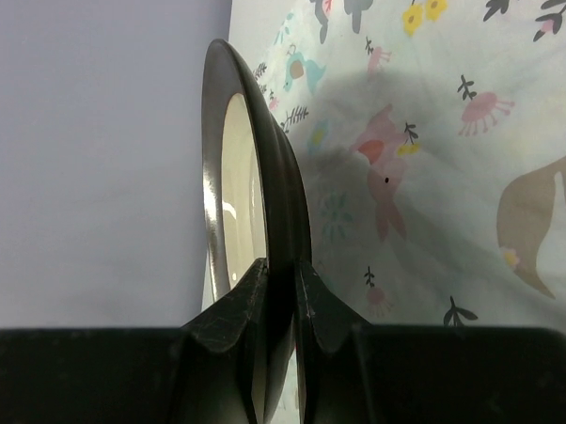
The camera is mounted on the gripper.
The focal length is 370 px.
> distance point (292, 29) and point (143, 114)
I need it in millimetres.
320 millimetres
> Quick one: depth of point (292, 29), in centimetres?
32.9 centimetres
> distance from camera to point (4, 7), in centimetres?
45.8 centimetres
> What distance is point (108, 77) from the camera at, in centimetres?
52.6 centimetres
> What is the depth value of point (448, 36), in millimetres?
171 millimetres
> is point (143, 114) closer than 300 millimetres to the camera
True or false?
false
